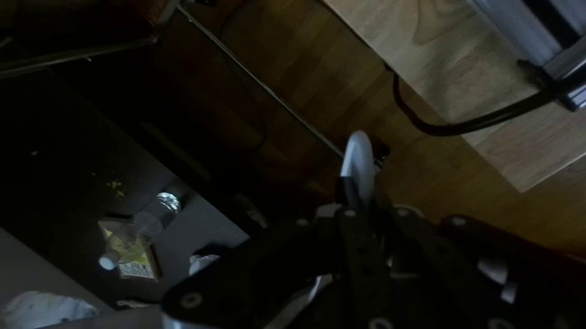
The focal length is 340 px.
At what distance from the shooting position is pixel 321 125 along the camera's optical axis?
1.010 meters

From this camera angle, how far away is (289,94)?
3.240 ft

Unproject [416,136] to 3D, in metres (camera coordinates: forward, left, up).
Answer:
(0.963, -0.347, 0.084)

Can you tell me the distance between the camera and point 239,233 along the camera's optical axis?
0.756 meters

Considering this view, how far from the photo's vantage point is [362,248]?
0.314 ft

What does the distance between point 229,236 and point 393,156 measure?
53.6 centimetres

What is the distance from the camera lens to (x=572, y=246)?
100.9cm

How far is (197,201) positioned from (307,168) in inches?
16.88

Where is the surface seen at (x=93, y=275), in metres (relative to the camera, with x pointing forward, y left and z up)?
(0.960, 0.578, -0.316)

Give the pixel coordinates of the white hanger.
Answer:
[359, 157]

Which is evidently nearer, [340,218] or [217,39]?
[340,218]

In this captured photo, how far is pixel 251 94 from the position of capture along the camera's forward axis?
101.2 centimetres

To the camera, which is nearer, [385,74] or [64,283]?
[385,74]

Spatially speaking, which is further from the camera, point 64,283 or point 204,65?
point 64,283

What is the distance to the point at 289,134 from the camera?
104.1 cm

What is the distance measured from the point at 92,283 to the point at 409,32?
3.568ft

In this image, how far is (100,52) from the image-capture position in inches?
29.20

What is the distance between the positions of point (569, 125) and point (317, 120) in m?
0.772
